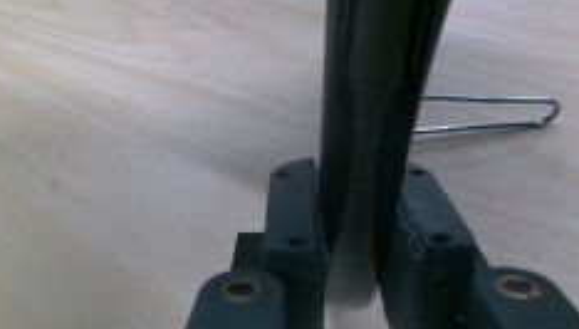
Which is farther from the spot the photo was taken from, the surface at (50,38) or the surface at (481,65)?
The surface at (50,38).
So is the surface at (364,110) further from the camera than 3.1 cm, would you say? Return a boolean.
True
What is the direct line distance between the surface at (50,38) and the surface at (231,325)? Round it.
About 29 cm.
